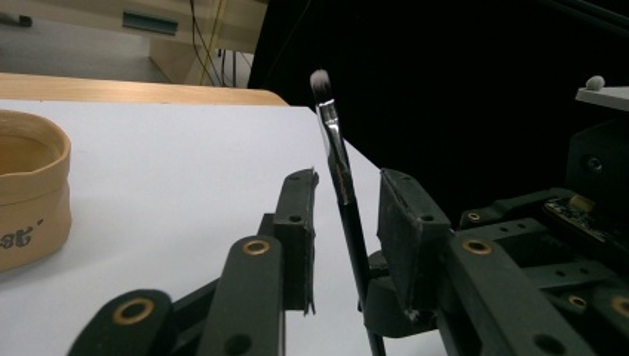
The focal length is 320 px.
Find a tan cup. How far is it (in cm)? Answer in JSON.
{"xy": [36, 218], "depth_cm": 18.6}
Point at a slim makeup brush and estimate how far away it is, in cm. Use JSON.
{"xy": [359, 264], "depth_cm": 10.6}
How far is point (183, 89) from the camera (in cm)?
51.4
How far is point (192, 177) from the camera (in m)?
0.332
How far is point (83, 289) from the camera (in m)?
0.206
